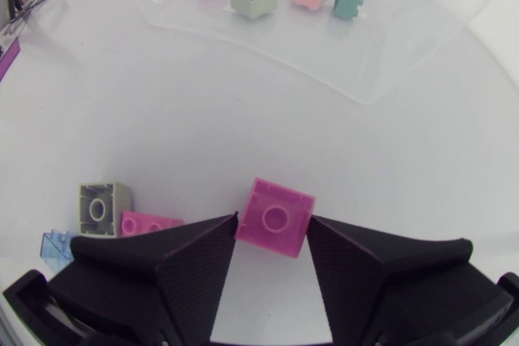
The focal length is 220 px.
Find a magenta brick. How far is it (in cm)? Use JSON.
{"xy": [274, 224], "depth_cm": 11.7}
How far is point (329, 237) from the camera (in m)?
0.092
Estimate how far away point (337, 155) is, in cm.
13.7
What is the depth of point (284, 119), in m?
0.141
